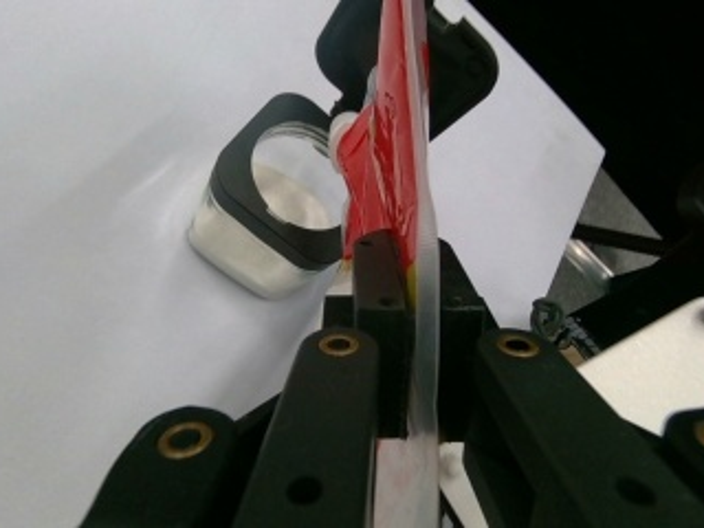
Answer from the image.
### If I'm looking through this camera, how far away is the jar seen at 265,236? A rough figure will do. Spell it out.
nine inches

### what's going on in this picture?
a black gripper is holding a shiny red packet next to an open clear container with a dark rim, on a white table.

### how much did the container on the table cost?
i can't tell its price from the photo.

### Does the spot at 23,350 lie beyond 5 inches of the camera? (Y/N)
Y

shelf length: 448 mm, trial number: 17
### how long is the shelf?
448 mm

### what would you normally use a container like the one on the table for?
it's normally used for storing things like dry food or powder.

